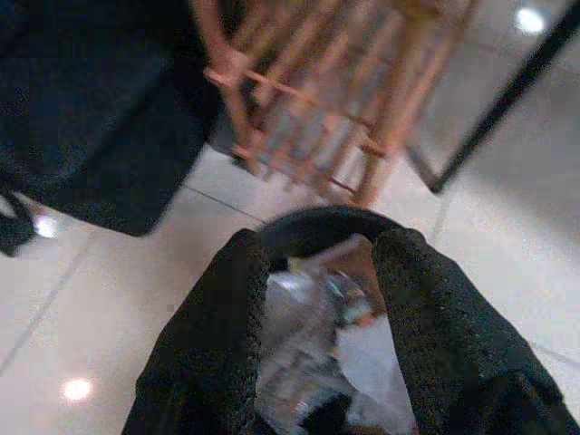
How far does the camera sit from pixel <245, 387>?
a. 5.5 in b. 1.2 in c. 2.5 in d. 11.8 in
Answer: c
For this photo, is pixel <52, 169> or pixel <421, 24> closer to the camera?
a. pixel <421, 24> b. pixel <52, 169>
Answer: a
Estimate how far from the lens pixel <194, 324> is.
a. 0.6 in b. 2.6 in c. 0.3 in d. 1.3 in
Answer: b
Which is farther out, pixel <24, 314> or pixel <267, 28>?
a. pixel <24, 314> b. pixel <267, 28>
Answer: a
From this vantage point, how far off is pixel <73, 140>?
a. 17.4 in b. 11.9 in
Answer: a
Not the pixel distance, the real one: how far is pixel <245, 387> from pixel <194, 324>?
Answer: 0.6 in
